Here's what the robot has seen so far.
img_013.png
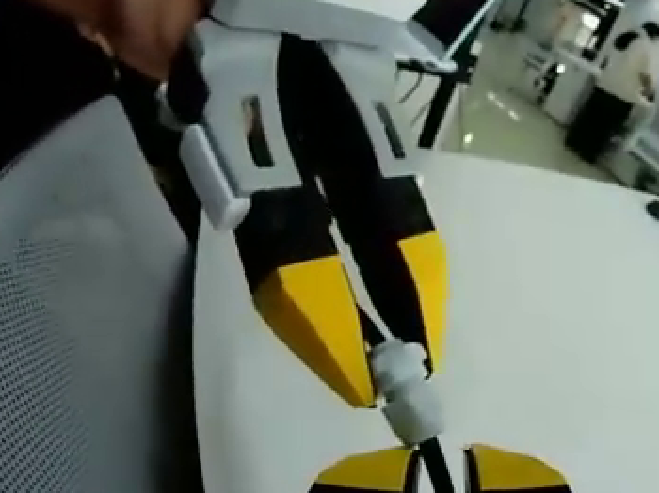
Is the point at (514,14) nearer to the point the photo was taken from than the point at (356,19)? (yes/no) no
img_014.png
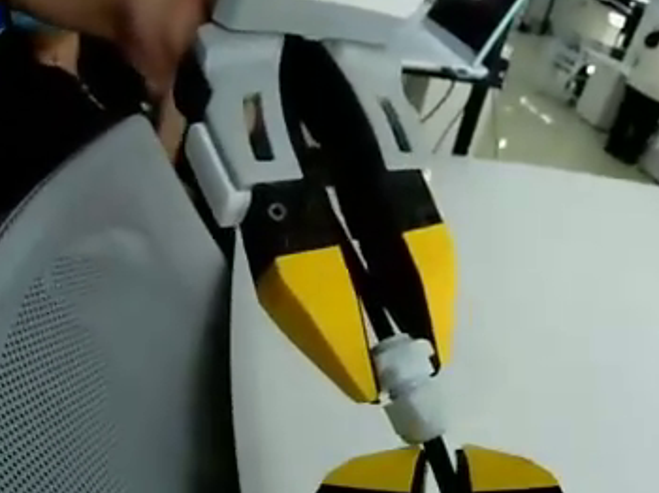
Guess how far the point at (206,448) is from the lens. The point at (206,448) is at a depth of 25.4cm.
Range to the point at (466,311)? Measured from the camera, the point at (466,311) is 36.5cm away.
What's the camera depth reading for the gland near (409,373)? The distance between the lens and the gland near (409,373) is 11.2cm.
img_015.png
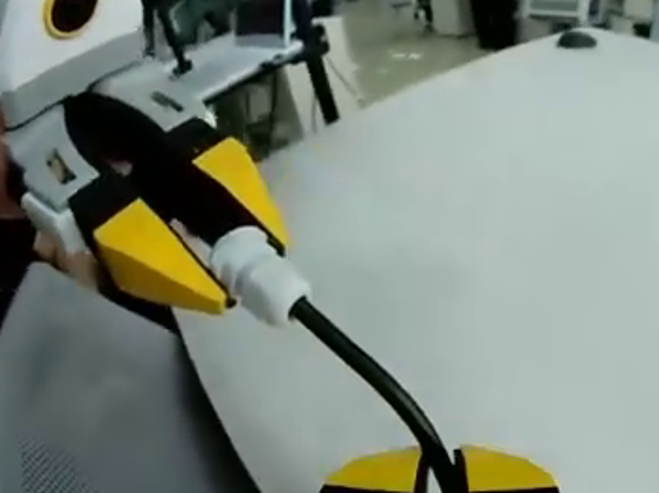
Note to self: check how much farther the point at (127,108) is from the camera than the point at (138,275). The range offset of the point at (127,108) beyond the point at (138,275) is 3.1cm.
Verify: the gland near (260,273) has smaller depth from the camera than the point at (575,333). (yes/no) yes
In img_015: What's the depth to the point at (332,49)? The distance from the camera to the point at (332,49) is 187.7cm.
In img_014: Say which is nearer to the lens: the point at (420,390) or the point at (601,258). Depth-wise, of the point at (420,390) and the point at (601,258), the nearer is the point at (420,390).
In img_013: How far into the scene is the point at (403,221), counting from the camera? In camera coordinates, the point at (403,221) has a depth of 13.2cm.
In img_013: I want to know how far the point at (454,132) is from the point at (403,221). The actual distance between the point at (454,132) and the point at (403,221) is close to 272.7cm.
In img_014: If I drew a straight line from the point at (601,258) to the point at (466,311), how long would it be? The Euclidean distance from the point at (601,258) to the point at (466,311) measures 26.3cm.
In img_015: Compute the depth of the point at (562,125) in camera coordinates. By my estimate, the point at (562,125) is 45.8cm from the camera.
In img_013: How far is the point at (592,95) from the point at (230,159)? The point at (230,159) lies at a distance from the point at (592,95) of about 383.4cm.
